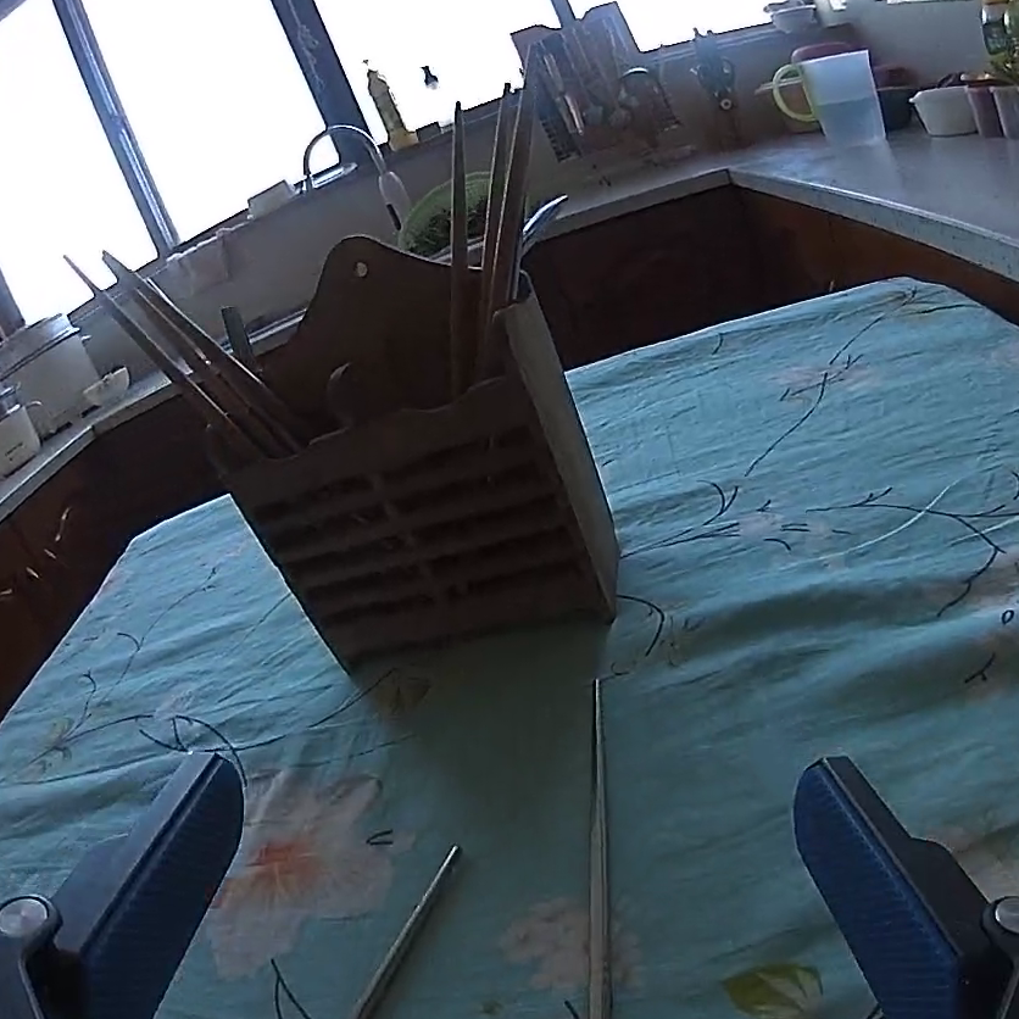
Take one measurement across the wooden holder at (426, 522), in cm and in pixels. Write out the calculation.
Actual size: about 18.9 cm
Edge pixels: (337, 246), (461, 636)
Apparent size = sqrt((461 - 337)^2 + (636 - 246)^2) = 409 px
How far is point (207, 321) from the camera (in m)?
1.87
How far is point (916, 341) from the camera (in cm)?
43.5
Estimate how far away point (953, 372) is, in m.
0.38
